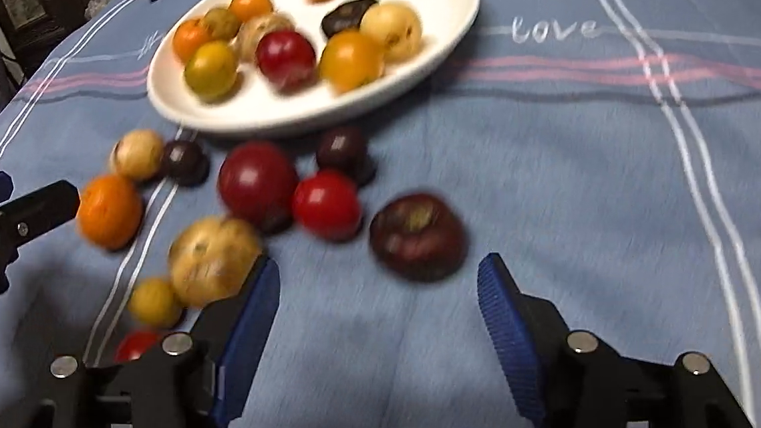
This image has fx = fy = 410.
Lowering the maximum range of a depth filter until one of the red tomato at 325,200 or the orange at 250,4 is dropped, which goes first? the orange
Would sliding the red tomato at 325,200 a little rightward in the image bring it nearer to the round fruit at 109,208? no
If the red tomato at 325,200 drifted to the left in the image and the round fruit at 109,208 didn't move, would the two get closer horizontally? yes
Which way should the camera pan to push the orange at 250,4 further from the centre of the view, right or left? right
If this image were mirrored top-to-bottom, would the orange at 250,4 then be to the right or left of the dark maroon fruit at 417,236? left
